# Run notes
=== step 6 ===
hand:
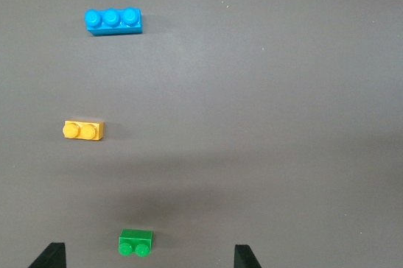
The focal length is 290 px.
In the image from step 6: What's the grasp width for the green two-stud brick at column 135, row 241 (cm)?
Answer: 6.5
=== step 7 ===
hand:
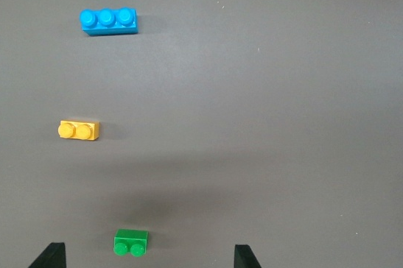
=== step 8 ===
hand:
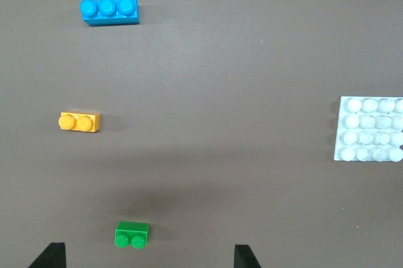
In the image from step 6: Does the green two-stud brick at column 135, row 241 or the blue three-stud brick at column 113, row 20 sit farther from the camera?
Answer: green two-stud brick
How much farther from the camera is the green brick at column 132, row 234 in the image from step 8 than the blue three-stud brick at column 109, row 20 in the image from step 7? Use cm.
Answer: 7.7
